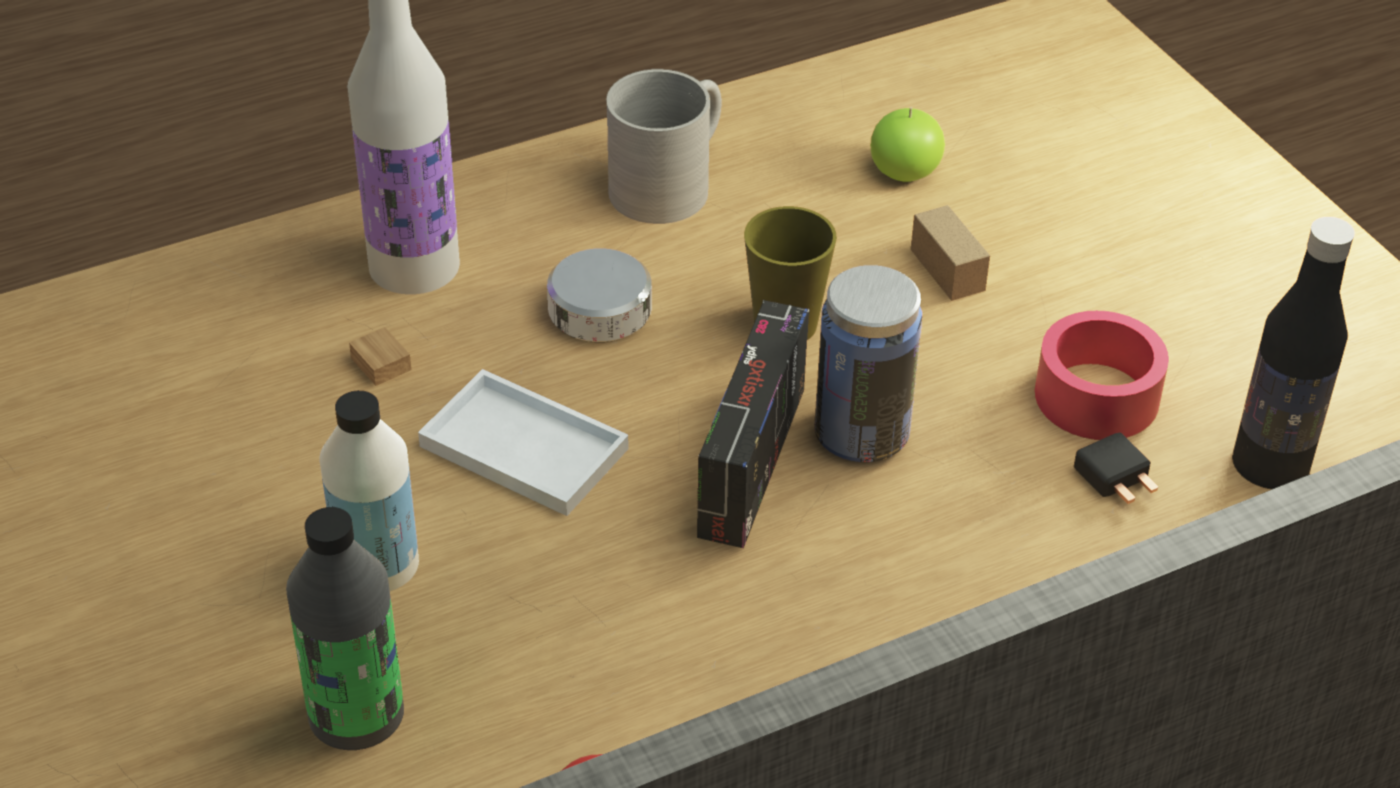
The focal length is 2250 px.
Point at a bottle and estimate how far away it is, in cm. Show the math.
Position in the image: (372, 484)
Edges: (325, 496), (410, 486)
Apparent size = √((410 - 325)² + (496 - 486)²) = 86 px
Physical size ≈ 5.9 cm
Depth = focal length × physical size / apparent size = 2250 × 5.9 / 86 = 154.4 cm
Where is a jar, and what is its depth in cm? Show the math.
Position in the image: (867, 363)
Edges: (862, 461), (875, 265)
Apparent size = √((875 - 862)² + (461 - 265)²) = 196 px
Physical size ≈ 15.4 cm
Depth = focal length × physical size / apparent size = 2250 × 15.4 / 196 = 176.8 cm
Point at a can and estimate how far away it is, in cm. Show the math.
Position in the image: (599, 295)
Edges: (547, 295), (651, 295)
Apparent size = 651 - 547 = 104 px
Physical size ≈ 8.4 cm
Depth = focal length × physical size / apparent size = 2250 × 8.4 / 104 = 181.7 cm
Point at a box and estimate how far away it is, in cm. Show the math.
Position in the image: (752, 424)
Edges: (707, 539), (795, 307)
Apparent size = √((795 - 707)² + (539 - 307)²) = 248 px
Physical size ≈ 19.6 cm
Depth = focal length × physical size / apparent size = 2250 × 19.6 / 248 = 177.8 cm
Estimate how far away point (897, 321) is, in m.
1.636
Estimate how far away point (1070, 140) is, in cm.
203.2
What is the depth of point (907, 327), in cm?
164.7
